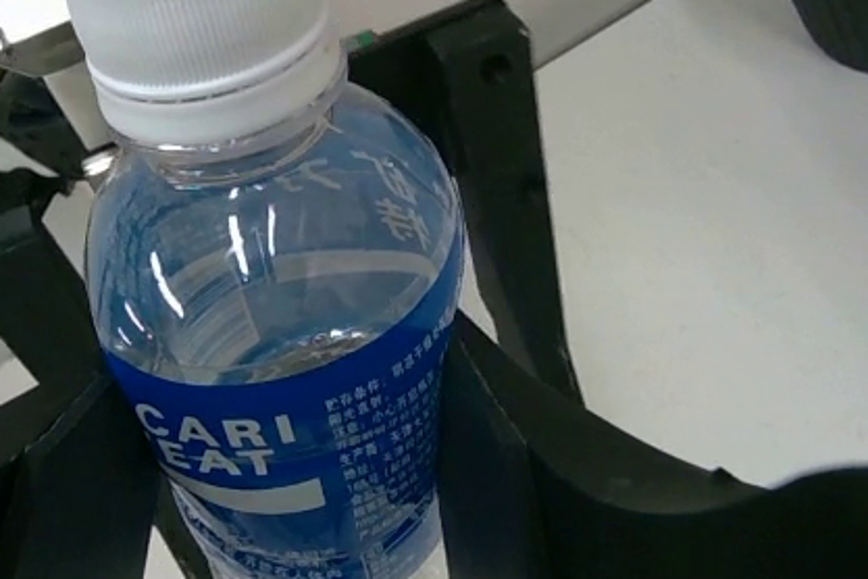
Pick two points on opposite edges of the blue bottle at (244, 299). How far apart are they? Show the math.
True size: about 4.9 cm
Edge pixels: (95, 314), (459, 278)
Size in the image = sqrt((459 - 95)^2 + (314 - 278)^2) = 366 px
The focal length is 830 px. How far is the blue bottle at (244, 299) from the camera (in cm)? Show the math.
Depth = focal length * true size / size in the image = 830 * 4.9 / 366 = 11.1 cm
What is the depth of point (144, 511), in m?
0.119
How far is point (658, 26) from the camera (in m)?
0.761
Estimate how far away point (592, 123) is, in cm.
74.9
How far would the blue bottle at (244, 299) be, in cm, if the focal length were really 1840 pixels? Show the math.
Depth = focal length * true size / size in the image = 1840 * 4.9 / 366 = 24.6 cm
